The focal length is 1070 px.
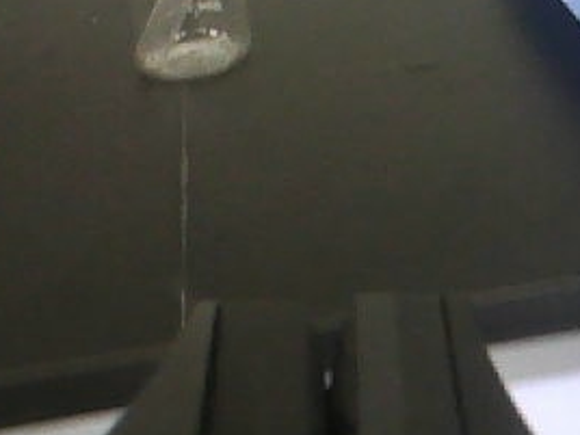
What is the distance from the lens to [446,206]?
451 millimetres

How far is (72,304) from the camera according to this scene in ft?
1.407

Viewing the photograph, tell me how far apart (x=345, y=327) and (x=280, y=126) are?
42.6cm

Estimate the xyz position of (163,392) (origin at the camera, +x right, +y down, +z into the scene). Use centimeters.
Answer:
(-1.1, 1.6, 10.0)

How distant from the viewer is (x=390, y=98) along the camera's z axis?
541 millimetres

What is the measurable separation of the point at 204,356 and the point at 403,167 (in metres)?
0.383

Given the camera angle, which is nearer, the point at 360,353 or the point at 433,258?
the point at 360,353

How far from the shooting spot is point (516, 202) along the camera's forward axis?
0.447 metres

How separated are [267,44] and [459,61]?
0.120 metres

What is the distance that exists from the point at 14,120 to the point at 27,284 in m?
0.161

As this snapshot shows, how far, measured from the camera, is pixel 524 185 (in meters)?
0.457

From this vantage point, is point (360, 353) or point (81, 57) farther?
point (81, 57)

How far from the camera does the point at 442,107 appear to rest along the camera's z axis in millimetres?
527

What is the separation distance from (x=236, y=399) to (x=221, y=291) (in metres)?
0.322

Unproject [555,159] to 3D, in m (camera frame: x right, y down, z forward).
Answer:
(0.120, -0.026, 0.471)

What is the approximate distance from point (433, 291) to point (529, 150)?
11.1cm

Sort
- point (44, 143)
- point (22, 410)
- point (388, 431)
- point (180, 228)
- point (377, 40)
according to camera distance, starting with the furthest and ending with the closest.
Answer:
point (377, 40) → point (44, 143) → point (180, 228) → point (22, 410) → point (388, 431)

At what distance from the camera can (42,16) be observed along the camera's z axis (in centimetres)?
70.8

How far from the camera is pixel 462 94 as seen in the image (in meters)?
0.535

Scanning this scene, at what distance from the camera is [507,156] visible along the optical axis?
1.568 ft

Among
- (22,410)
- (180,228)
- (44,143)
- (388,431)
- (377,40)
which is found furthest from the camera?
(377,40)

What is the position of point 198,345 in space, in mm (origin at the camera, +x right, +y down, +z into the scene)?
(-9, 13, 108)
